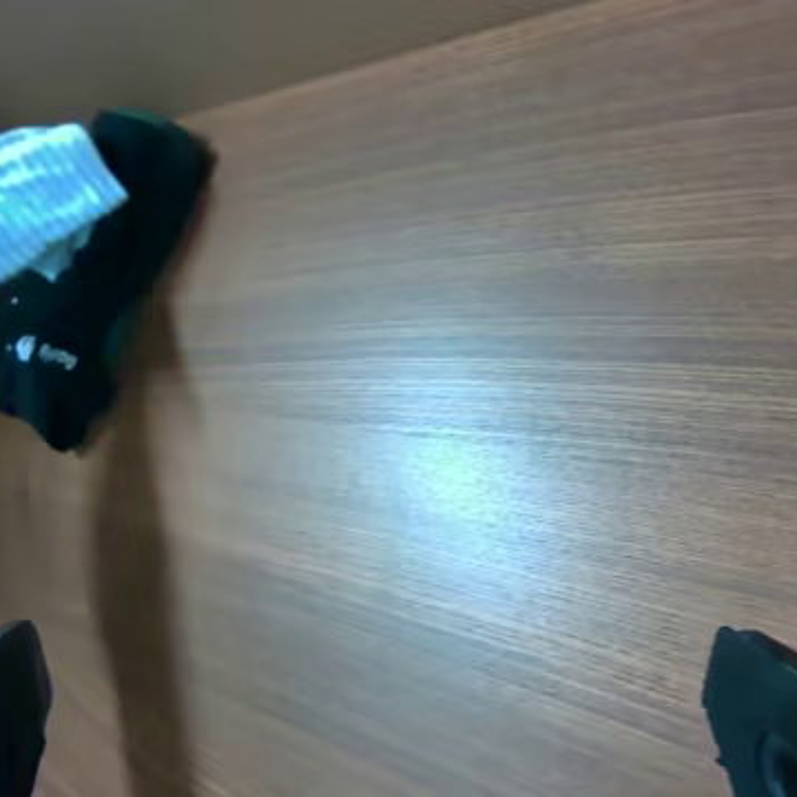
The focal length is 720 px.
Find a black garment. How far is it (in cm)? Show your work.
Position in the image: (54, 319)
Endpoints: (22, 417), (150, 118)
Span in pixels = √((150 - 22)² + (417 - 118)²) = 325 px
Physical span ≈ 28.4 cm
Distance from the camera = focal length × physical span / span in pixels = 720 × 28.4 / 325 = 62.9 cm
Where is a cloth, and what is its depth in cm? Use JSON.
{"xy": [34, 176], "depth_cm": 56.0}
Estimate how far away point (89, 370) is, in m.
0.62
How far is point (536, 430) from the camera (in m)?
0.38
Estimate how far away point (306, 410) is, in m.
0.48
